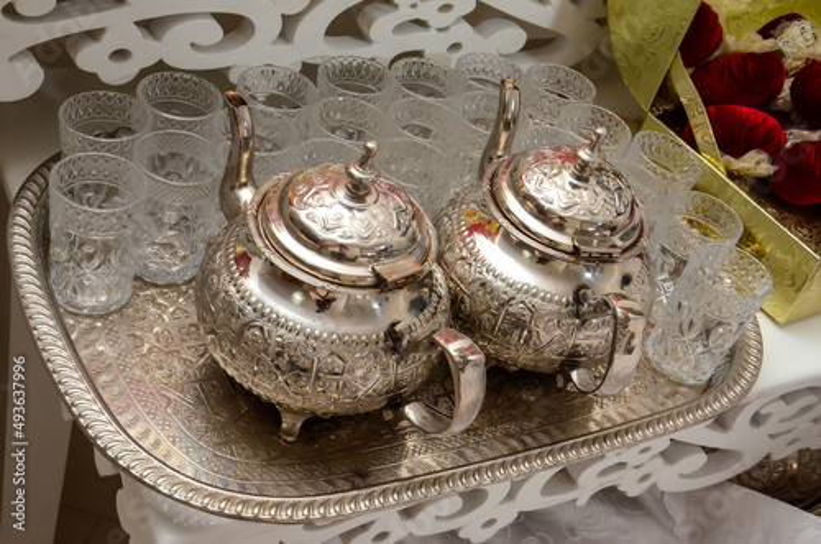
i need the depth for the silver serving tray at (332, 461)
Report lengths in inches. Roughly 37.7 inches
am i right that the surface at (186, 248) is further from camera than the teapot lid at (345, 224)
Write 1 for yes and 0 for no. 1
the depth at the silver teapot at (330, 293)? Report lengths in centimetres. Roughly 89.2 centimetres
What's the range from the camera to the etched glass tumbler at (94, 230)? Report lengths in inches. Roughly 39.1 inches
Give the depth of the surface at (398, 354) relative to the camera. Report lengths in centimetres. Roughly 91.5 centimetres
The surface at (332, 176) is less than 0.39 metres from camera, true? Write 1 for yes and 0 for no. 0
